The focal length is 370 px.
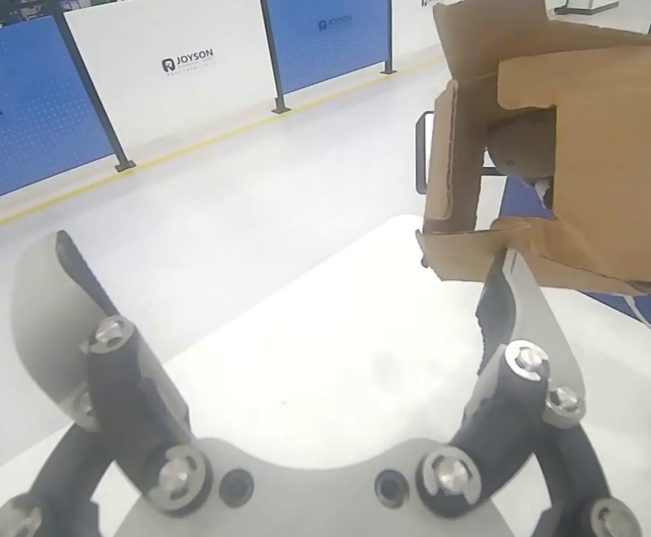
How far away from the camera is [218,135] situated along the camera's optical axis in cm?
309.7

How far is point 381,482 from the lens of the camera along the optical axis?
64 mm

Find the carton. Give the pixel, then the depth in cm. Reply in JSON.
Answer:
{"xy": [617, 167], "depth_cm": 11.9}

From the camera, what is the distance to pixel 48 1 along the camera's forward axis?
2043mm

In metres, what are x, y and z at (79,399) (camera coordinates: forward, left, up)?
(0.077, 0.052, -0.028)

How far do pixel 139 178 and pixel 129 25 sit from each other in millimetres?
1072

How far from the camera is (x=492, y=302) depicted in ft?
0.382

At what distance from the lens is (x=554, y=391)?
0.085 m

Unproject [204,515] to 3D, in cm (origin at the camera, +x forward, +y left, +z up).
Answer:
(5.7, 1.8, -3.7)

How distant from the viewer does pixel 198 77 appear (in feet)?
9.220

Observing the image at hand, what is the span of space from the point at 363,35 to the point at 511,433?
4056mm

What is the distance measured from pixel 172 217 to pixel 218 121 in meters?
1.324

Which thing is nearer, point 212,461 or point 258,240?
point 212,461

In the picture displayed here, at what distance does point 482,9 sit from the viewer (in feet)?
0.357

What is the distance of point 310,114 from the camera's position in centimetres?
322.3

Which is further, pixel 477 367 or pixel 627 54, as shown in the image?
pixel 477 367

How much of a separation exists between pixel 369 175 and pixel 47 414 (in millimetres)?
1978

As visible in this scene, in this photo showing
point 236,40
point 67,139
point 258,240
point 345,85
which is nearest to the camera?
point 258,240
